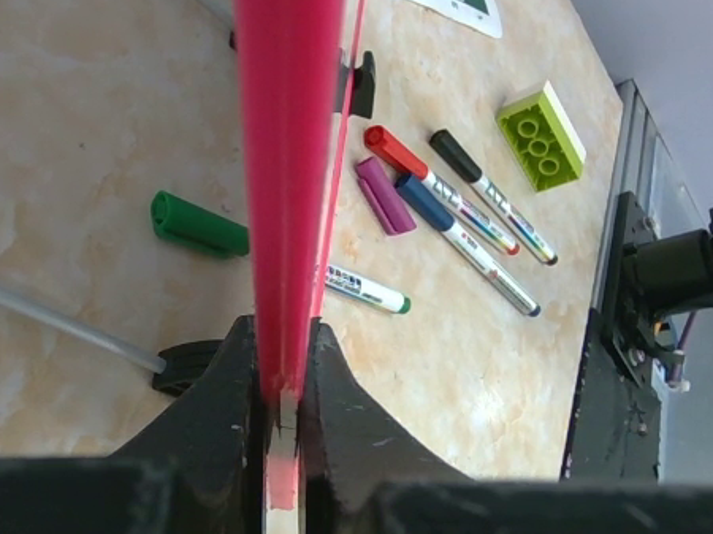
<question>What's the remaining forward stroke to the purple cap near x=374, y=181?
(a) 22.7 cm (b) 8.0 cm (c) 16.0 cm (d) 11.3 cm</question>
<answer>(c) 16.0 cm</answer>
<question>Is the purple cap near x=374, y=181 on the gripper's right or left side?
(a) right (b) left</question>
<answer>(a) right</answer>
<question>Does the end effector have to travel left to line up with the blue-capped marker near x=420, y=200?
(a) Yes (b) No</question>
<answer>(b) No</answer>
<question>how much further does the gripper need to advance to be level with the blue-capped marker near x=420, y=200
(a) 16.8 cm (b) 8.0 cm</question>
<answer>(a) 16.8 cm</answer>
